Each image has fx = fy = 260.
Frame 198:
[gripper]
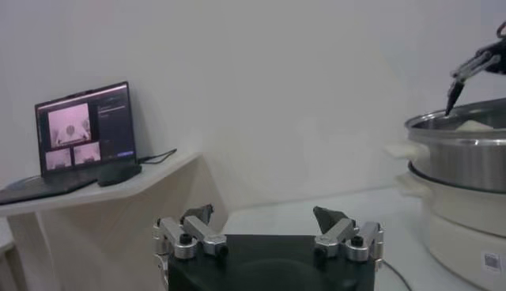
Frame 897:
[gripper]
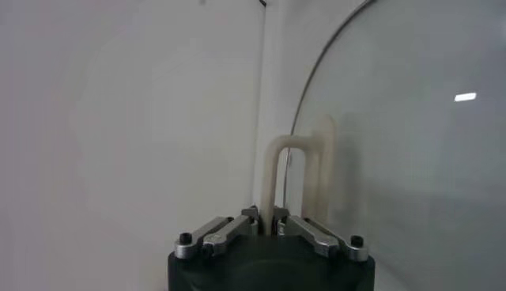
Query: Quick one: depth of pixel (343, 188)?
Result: The depth is 9.6 inches.
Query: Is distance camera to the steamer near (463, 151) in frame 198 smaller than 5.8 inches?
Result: No.
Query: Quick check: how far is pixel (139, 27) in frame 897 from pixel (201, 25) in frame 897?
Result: Straight line: 5.1 inches.
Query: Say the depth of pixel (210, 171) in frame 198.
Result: Its depth is about 32.5 inches.
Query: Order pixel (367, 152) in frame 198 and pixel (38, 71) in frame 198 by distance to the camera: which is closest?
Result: Pixel (367, 152) in frame 198, by the look of it.
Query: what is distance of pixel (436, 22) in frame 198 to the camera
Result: 26.1 inches.
